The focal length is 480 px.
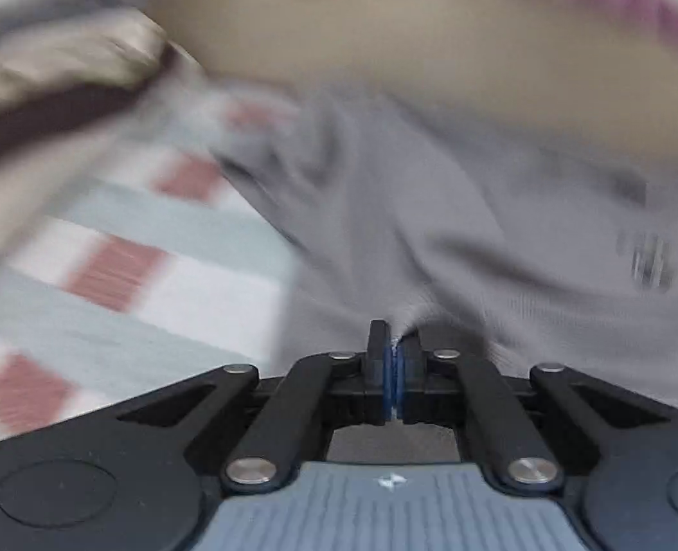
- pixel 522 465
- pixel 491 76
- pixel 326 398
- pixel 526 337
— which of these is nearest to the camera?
pixel 522 465

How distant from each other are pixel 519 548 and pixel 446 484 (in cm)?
1.6

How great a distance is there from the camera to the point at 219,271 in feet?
1.195

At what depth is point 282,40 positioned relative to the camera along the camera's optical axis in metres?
0.533

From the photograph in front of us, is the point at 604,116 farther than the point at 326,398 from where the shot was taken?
Yes

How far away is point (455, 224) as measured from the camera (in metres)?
0.375

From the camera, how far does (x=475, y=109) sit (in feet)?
1.696

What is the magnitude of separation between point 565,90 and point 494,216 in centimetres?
21.7

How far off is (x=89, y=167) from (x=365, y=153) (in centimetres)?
26.6

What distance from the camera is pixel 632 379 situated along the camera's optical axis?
0.952 feet

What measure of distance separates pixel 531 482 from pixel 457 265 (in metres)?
0.307

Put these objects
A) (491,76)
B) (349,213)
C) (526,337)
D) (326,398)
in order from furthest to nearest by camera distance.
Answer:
(491,76) > (349,213) > (526,337) > (326,398)

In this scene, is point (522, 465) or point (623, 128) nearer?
point (522, 465)

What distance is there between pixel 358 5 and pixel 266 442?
517 millimetres

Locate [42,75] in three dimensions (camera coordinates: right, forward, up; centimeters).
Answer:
(-24.5, 30.9, 15.3)

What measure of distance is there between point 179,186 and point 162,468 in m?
0.411

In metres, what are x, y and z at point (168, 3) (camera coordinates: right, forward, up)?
(-0.236, 0.533, 0.351)

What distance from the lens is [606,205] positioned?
440mm

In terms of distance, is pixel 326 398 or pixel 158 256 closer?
pixel 326 398

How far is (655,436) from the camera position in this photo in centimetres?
6.3

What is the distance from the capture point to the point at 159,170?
460 mm

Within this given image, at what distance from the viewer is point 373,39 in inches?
19.62

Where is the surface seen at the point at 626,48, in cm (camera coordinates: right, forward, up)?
(30.4, 40.5, 24.1)
